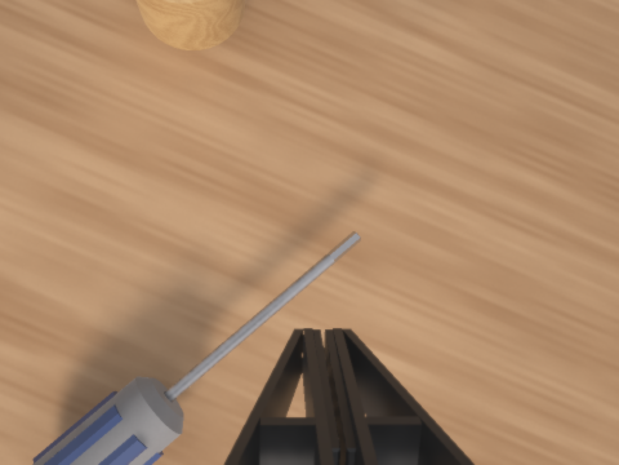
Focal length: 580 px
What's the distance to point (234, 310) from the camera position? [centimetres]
It's roughly 16.7 cm from the lens.
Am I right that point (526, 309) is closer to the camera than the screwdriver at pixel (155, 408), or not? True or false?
False.
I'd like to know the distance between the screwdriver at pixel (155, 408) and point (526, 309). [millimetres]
Just about 111 mm.
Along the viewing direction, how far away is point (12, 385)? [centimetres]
About 15.8 cm.
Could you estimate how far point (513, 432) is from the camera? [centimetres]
About 17.1 cm from the camera.
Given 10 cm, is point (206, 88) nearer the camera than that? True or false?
False.
